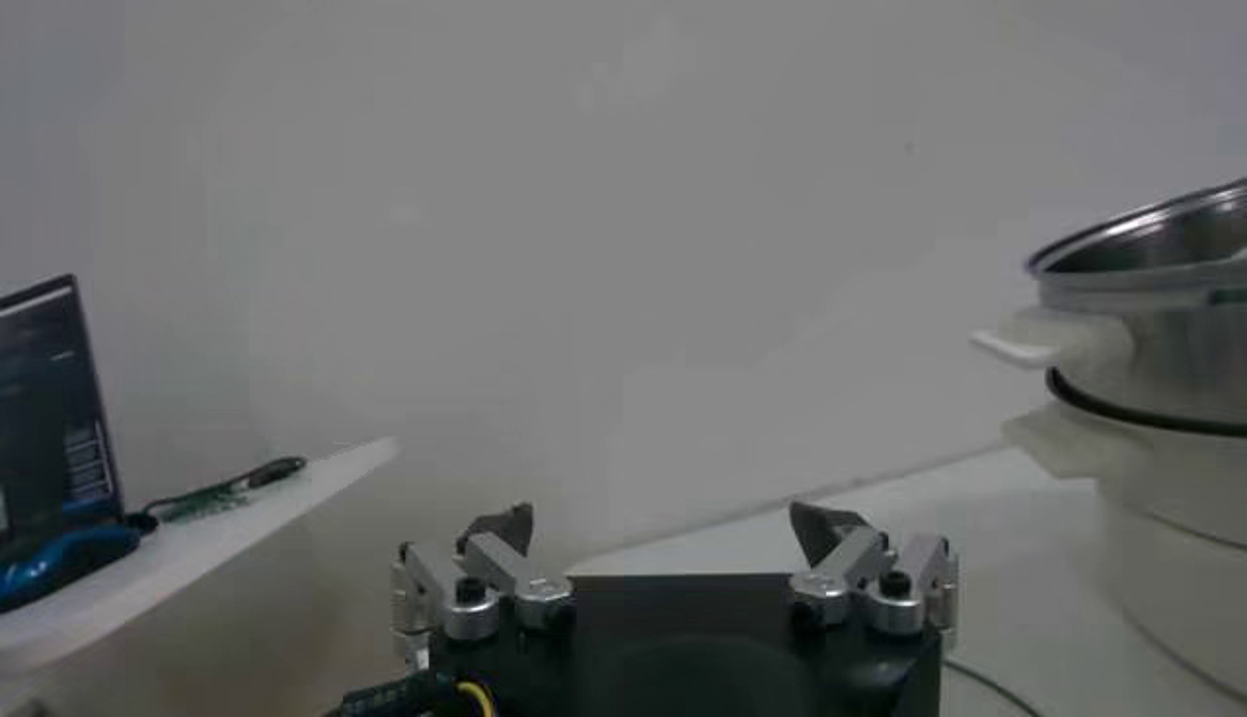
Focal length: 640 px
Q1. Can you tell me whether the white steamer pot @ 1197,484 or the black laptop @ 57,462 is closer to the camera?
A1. The white steamer pot.

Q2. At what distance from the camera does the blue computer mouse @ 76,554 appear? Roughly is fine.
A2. 42cm.

